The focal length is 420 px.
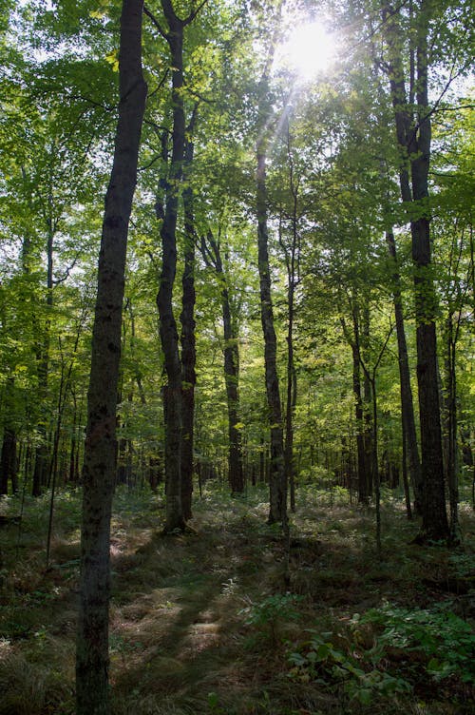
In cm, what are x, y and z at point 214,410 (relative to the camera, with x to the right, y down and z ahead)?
(-104, 235, 1891)

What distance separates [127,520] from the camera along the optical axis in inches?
468

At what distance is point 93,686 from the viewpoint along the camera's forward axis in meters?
3.15

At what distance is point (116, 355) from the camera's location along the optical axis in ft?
11.9

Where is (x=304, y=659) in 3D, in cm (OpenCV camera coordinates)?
(59, 264, 370)

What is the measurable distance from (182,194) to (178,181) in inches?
62.4

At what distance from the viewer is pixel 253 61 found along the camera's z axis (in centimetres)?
866

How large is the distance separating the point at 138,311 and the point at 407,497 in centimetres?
1870

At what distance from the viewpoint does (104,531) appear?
3.35 m

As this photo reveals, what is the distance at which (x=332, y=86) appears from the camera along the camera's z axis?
712 centimetres

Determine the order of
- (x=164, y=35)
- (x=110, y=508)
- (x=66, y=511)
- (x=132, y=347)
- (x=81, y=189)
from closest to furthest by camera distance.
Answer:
(x=110, y=508) < (x=164, y=35) < (x=81, y=189) < (x=66, y=511) < (x=132, y=347)

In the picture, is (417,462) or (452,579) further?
(417,462)

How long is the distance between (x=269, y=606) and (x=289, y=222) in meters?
5.86

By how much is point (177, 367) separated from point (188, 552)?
4.26 metres

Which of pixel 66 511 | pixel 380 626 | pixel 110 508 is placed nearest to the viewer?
pixel 110 508

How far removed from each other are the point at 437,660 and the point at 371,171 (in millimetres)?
9722

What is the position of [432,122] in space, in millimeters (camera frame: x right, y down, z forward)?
(5252, -6325, 11398)

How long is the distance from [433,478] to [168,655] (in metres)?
6.41

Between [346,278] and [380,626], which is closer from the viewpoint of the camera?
[380,626]

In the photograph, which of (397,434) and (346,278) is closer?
(346,278)

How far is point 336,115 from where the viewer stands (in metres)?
6.79

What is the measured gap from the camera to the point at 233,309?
1888 centimetres

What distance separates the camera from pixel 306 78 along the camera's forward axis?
6.96m
